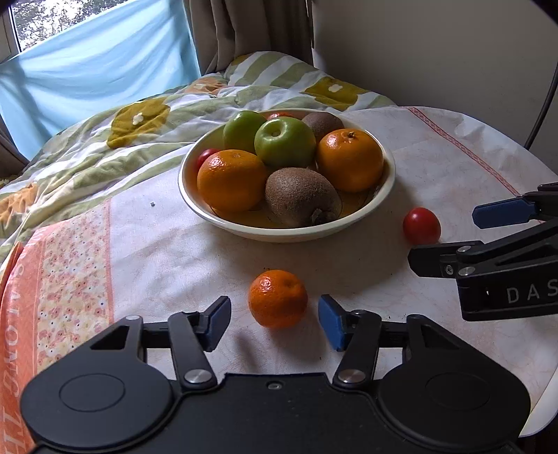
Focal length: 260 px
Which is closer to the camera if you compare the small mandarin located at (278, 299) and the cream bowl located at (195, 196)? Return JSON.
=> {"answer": "small mandarin"}
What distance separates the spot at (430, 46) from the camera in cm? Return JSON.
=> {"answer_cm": 58.3}
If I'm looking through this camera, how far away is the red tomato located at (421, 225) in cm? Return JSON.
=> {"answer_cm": 18.0}
